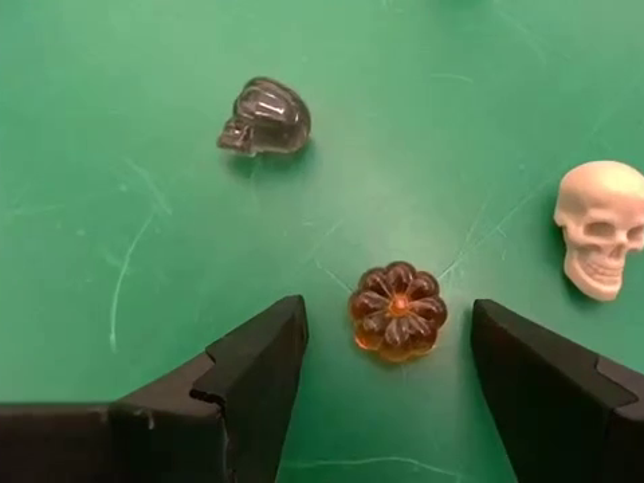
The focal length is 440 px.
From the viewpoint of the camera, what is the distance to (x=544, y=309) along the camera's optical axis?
10.9 centimetres

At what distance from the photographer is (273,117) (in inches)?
4.41

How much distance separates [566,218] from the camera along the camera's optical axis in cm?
10.8

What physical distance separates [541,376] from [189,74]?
122 mm

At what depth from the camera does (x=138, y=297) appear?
0.115 m

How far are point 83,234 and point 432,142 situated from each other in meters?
0.100

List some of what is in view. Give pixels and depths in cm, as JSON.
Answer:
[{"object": "orange pumpkin trinket", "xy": [397, 311], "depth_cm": 10.6}, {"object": "green mat", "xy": [75, 201], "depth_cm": 12.5}]

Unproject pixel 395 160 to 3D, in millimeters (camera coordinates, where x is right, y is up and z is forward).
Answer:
(21, 23, 122)

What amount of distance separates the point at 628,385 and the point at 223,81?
12.3 cm

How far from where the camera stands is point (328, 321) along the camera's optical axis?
4.43 inches

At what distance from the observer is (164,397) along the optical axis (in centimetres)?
6.2

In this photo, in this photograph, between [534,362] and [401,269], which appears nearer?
[534,362]

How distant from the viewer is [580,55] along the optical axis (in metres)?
0.125

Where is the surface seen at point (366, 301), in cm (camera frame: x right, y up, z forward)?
(1.1, -1.5, 10.7)

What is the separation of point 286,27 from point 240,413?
11.5 centimetres

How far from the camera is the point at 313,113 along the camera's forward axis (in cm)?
12.7

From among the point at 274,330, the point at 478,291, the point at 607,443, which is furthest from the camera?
the point at 478,291

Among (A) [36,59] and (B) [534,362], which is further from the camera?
(A) [36,59]
